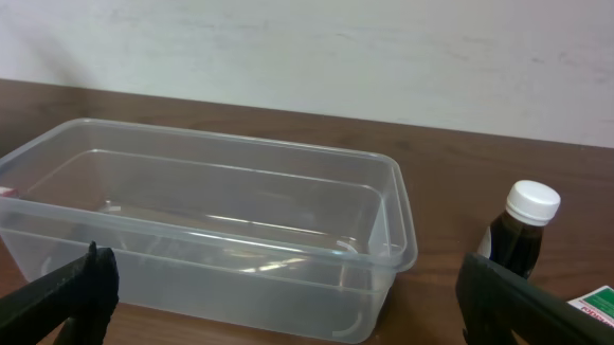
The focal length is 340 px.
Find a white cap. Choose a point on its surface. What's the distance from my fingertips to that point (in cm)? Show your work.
Where the fingertips would meet: at (286, 279), depth ≈ 9.5 cm
White cap: at (534, 200), depth ≈ 23.8 cm
Ahead = object depth - fingertip depth = 23.8 - 9.5 = 14.3 cm
Right of the fingertips ≈ 17.3 cm
Down from the fingertips ≈ -0.2 cm
Total distance = √(ahead² + right² + down²) = √(14.3² + 17.3² + (-0.2)²) = 22.4 cm
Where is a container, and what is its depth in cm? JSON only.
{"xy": [255, 229], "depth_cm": 35.5}
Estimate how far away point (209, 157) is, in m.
0.327
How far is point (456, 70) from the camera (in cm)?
55.1
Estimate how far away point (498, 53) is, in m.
0.530
